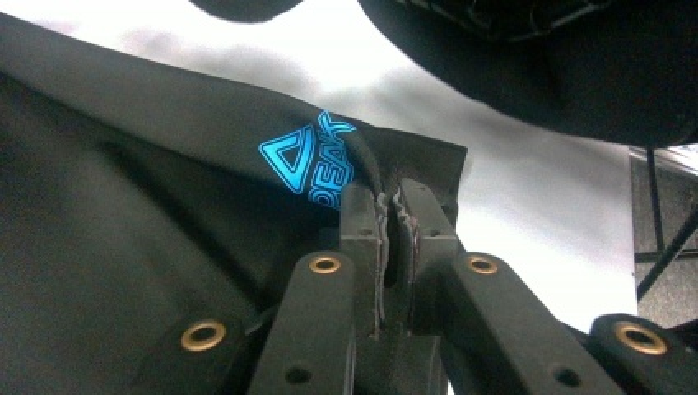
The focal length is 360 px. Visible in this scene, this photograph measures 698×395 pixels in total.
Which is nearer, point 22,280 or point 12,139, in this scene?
point 22,280

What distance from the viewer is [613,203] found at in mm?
189

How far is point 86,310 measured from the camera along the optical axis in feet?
0.385

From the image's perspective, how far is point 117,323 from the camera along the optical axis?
11.5 centimetres

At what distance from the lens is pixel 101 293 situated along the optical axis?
0.398 ft

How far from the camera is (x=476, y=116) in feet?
0.675

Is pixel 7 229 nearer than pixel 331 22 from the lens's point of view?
Yes

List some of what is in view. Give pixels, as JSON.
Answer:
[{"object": "bright blue printed logo", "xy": [308, 155]}]

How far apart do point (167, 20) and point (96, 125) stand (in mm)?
84

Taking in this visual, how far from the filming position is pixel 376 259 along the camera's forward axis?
0.080m

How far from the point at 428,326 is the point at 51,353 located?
11.2 centimetres

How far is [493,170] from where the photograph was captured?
19.0 cm

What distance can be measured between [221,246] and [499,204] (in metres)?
0.133

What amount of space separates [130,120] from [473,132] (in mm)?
177

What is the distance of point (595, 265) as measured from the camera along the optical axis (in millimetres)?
171

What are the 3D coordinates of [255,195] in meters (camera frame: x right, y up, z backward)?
(-0.042, 0.001, -0.160)

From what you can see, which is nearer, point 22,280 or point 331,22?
point 22,280

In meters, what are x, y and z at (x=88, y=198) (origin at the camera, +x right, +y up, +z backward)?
(-0.107, 0.000, -0.145)
